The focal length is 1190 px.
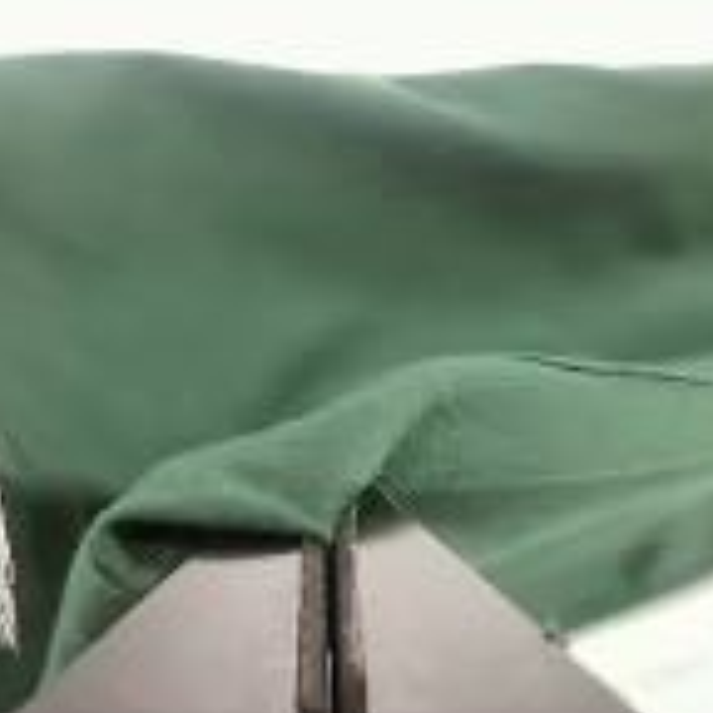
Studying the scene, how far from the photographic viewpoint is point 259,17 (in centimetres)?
30.8

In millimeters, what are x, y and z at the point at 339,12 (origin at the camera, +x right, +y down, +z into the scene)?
(-5, -93, 320)

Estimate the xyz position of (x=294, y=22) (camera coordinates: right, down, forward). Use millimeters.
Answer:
(-16, -88, 313)

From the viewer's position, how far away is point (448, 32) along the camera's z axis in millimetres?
337

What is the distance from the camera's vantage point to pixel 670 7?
1.242 feet

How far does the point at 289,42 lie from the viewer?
0.312 m

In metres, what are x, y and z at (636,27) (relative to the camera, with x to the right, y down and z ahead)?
(0.088, -0.104, 0.372)

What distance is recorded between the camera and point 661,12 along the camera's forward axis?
37.7cm

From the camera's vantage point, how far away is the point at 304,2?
315 millimetres

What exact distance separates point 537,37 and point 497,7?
0.051 ft

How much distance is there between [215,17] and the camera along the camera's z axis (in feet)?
0.990

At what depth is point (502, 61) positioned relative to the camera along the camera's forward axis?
1.128 ft

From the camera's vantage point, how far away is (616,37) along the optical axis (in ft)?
1.208
